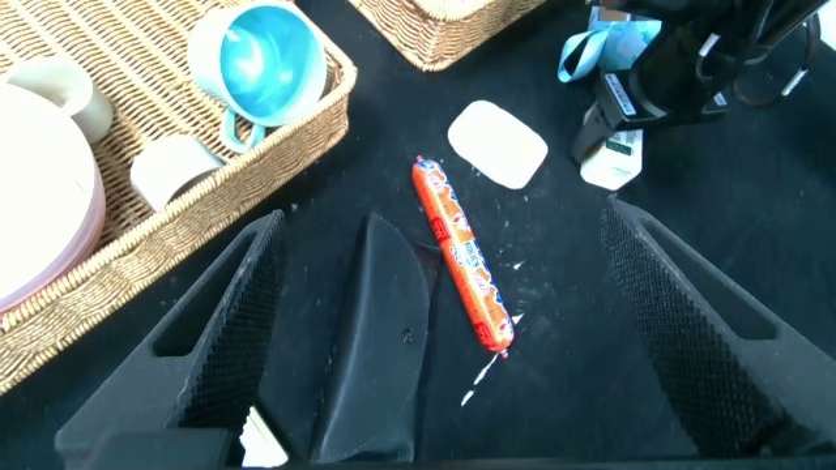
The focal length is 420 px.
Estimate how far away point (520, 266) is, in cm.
35.9
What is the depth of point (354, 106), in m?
0.389
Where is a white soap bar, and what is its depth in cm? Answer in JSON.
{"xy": [498, 144], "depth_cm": 39.4}
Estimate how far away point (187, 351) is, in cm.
7.7
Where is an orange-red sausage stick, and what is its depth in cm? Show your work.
Pixel: (460, 255)
Endpoints: (419, 156), (504, 353)
Size in pixels = sqrt((504 - 419)^2 + (353 - 156)^2) = 215 px
Actual size: about 17.1 cm
Depth = focal length * actual size / size in pixels = 420 * 17.1 / 215 = 33.4 cm
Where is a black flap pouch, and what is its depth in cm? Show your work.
Pixel: (379, 340)
Endpoints: (337, 336), (425, 346)
Size in pixels = sqrt((425 - 337)^2 + (346 - 336)^2) = 89 px
Actual size: about 6.1 cm
Depth = focal length * actual size / size in pixels = 420 * 6.1 / 89 = 28.8 cm
